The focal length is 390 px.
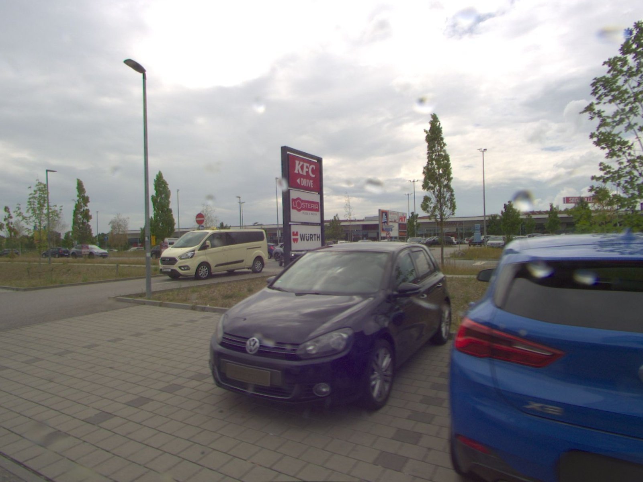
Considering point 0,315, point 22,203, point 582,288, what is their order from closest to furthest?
point 582,288 → point 0,315 → point 22,203

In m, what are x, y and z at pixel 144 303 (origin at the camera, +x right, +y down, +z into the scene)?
(-4.40, 1.50, 9.65)

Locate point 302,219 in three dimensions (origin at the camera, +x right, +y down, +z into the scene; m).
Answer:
(-0.68, -0.72, 13.99)

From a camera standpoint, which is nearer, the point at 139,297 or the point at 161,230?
the point at 139,297

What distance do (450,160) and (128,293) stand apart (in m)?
14.2

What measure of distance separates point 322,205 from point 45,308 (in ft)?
30.8

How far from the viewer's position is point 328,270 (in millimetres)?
5742

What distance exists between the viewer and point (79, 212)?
34.9 m

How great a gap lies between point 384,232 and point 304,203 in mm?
27114

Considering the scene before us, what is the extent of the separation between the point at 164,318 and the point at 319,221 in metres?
8.08

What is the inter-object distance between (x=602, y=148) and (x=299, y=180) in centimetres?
855

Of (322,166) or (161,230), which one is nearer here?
(322,166)

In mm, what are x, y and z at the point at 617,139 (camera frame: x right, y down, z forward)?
(6171, -2034, 8470)

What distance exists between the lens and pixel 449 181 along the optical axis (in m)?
18.2

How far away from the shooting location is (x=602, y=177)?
9380mm

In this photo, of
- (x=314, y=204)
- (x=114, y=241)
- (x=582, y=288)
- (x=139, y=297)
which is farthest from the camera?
(x=114, y=241)

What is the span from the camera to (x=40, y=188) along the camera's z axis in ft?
73.7

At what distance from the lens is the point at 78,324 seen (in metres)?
7.31

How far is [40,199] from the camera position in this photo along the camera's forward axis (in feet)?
73.3

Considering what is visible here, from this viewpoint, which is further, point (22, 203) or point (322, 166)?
point (22, 203)

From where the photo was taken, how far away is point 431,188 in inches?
756

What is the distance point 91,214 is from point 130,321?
33431 millimetres

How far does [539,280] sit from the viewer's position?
79.8 inches
